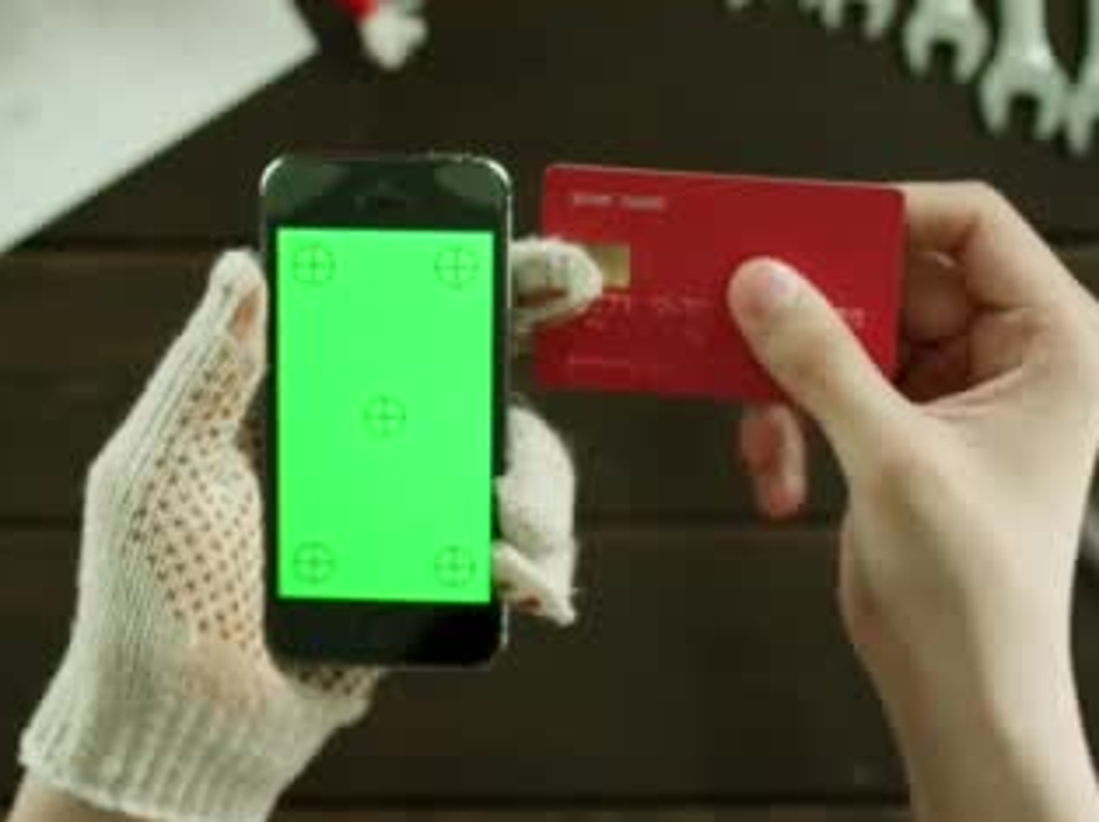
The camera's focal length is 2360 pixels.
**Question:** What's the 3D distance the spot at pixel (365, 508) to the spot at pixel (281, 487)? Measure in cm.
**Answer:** 2.1

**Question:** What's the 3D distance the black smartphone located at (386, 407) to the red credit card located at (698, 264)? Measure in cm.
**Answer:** 8.1

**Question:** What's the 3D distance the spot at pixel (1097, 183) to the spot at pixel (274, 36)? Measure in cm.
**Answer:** 24.2

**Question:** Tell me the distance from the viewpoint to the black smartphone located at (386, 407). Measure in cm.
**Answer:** 56.2

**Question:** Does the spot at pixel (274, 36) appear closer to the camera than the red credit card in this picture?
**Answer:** Nope

